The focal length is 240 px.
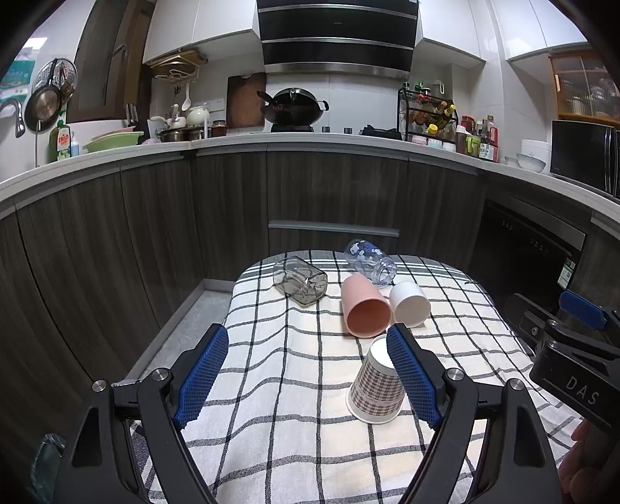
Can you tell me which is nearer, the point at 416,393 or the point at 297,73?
the point at 416,393

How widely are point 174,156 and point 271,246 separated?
1.986 ft

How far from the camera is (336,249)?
1.059m

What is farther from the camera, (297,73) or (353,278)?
(297,73)

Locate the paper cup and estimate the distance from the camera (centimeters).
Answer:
[375,387], 20.7 centimeters

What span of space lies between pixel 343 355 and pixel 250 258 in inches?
34.80

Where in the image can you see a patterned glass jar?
[370, 262]

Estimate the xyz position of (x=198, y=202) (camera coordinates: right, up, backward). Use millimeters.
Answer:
(-517, 288, -1024)

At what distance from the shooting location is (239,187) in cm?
97.8

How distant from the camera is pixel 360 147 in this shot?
2.793 feet

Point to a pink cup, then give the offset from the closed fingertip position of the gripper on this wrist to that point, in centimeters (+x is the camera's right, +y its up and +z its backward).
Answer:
(364, 311), offset (9.4, -4.5, -24.6)

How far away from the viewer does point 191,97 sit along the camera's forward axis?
1.199 m

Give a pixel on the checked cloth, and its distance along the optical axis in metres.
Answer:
[294, 387], 0.269 metres

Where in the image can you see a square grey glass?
[300, 285]

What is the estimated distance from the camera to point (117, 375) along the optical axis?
1.805 ft

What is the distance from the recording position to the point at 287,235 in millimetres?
1056

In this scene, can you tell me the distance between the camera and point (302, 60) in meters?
1.005

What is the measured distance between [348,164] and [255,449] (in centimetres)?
94.3

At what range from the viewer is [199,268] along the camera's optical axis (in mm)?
1162

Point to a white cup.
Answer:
(410, 308)

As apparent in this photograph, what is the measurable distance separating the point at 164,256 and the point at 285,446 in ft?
2.912

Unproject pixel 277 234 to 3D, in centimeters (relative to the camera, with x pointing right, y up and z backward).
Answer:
(-13.5, 12.8, -106.0)

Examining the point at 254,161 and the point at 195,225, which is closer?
the point at 254,161
